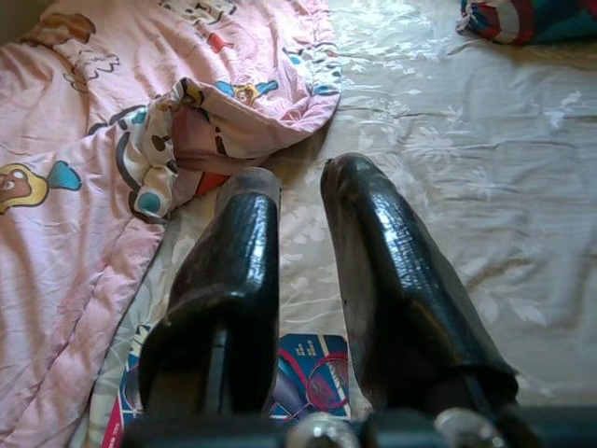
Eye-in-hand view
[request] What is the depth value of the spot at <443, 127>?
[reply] 25.4 in
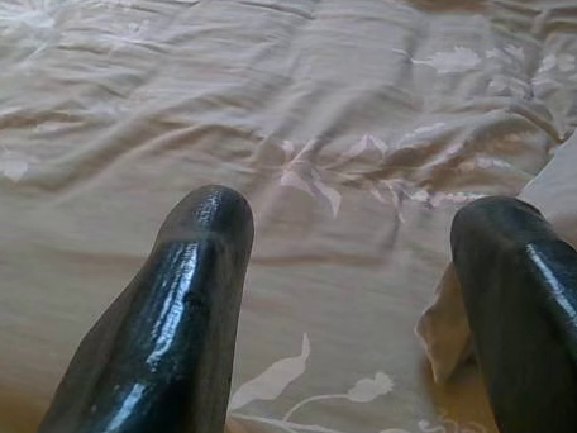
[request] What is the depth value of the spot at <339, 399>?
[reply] 13.1 in
